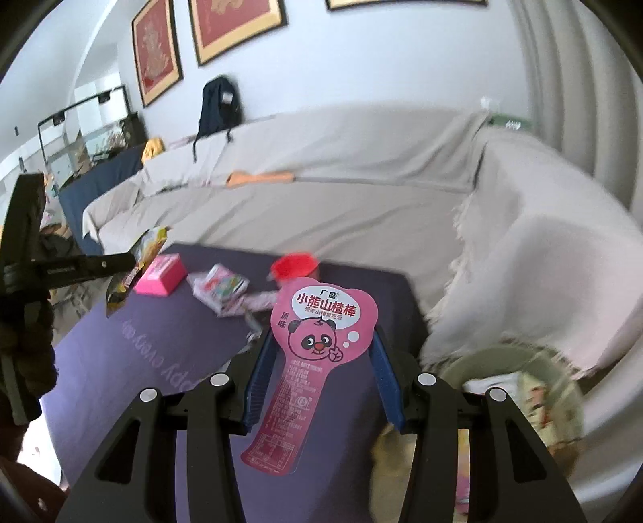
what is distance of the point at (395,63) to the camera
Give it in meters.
around 0.72 meters
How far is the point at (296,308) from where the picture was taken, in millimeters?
around 119 millimeters
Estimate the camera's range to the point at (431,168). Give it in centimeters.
around 72 centimeters
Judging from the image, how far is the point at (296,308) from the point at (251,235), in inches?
around 21 inches
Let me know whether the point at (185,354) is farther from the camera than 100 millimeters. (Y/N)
Y
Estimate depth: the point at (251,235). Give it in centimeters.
around 61 centimeters
